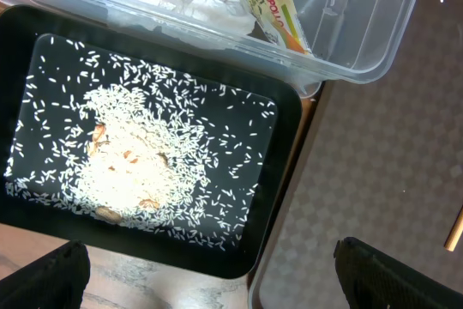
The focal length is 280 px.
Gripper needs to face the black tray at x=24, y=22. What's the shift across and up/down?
Left 16.4 cm, up 7.0 cm.
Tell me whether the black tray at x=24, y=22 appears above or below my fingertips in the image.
Above.
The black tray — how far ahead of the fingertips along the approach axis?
19.9 cm.
